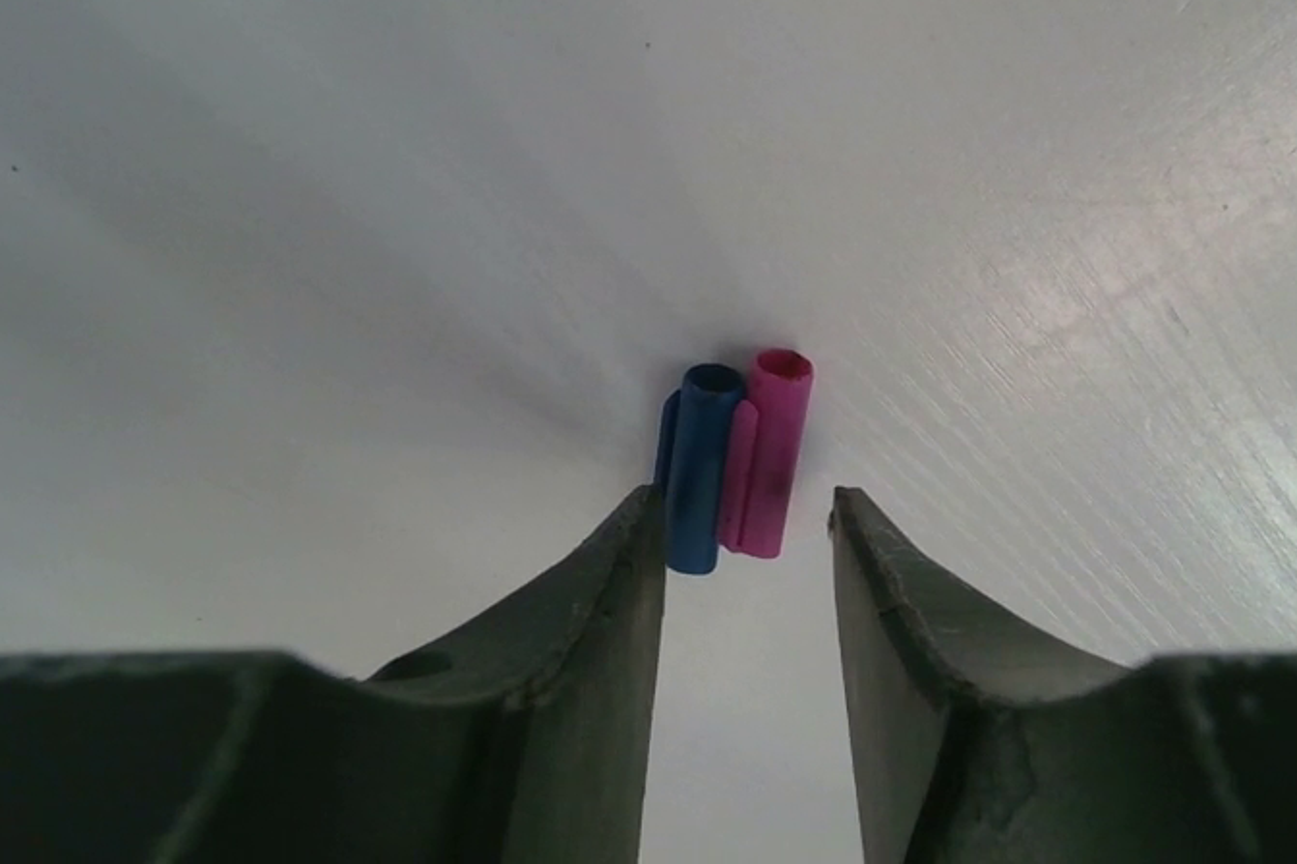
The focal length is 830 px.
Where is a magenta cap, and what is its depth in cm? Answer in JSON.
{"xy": [768, 420], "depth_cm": 14.5}
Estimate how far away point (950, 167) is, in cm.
12.8
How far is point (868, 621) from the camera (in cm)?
9.9
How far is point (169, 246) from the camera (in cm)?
14.1
